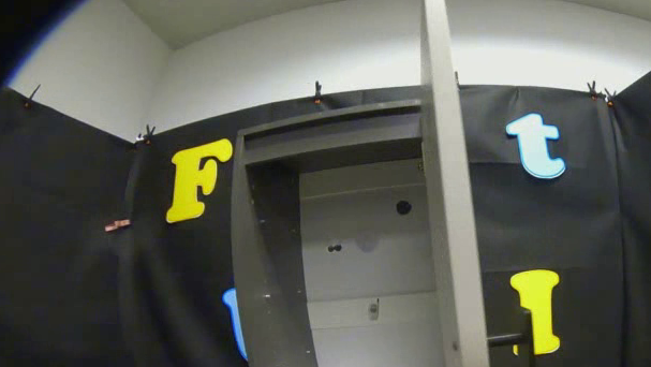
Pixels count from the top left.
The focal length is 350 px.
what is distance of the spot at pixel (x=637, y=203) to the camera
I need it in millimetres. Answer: 765 millimetres
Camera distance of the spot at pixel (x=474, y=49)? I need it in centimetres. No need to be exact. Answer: 116 centimetres
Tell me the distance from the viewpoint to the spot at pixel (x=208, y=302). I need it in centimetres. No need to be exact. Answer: 101 centimetres
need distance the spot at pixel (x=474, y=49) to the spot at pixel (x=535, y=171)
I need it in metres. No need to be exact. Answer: 0.59 metres
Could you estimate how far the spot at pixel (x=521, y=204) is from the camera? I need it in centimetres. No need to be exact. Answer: 90 centimetres
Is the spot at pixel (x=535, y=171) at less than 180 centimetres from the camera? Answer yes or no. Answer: yes
